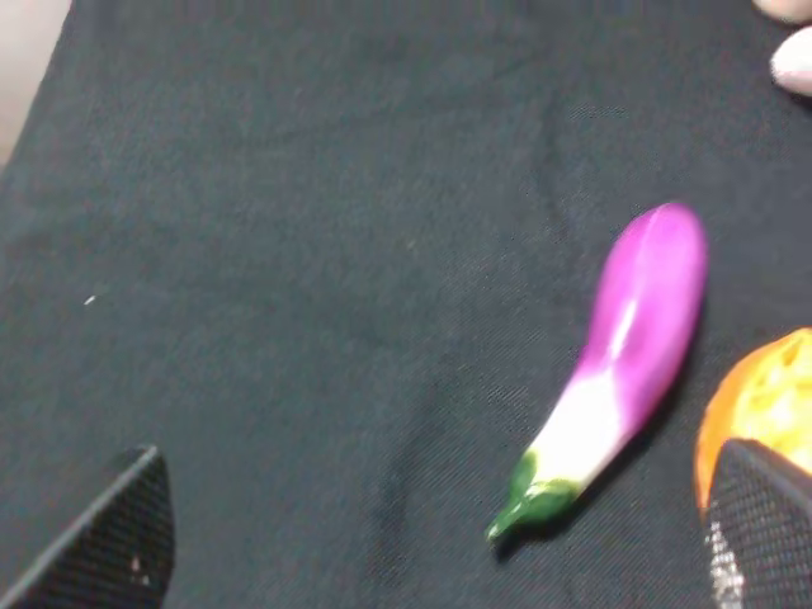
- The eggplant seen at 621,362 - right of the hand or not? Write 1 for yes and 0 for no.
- 1
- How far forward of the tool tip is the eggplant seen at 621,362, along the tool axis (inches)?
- 8.3 inches
